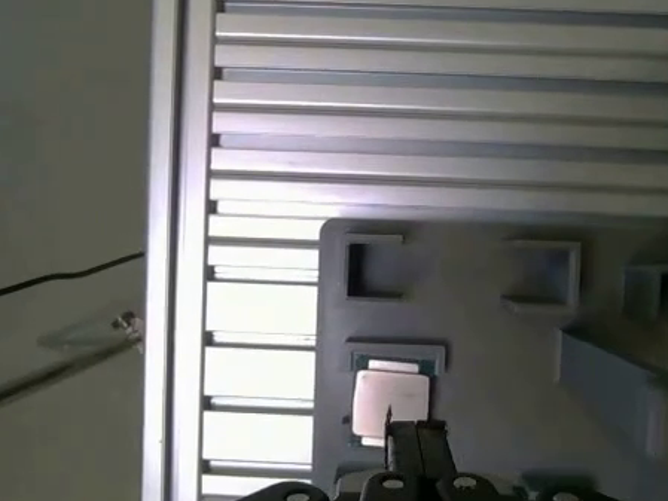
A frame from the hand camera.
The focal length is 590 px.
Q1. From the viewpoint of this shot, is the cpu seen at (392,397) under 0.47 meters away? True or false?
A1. true

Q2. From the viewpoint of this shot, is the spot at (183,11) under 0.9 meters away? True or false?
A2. true

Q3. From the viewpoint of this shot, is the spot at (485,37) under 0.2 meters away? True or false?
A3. false

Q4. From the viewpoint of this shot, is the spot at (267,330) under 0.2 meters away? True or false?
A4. false

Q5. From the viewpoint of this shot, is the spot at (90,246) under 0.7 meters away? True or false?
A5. false

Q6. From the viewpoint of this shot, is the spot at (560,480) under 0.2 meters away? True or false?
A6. false

